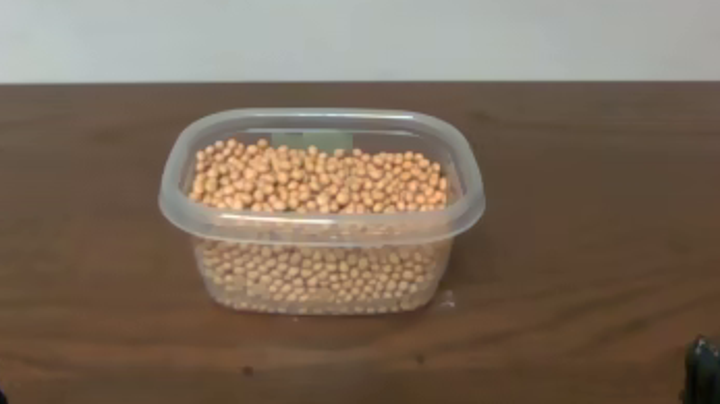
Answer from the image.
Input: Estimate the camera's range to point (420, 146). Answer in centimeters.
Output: 39.0 centimeters
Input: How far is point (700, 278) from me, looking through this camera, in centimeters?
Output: 39.3 centimeters
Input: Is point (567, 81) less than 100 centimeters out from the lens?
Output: Yes
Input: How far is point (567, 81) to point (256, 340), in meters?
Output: 0.426 meters
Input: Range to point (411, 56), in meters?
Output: 0.603 meters
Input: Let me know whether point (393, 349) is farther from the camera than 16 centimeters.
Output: Yes
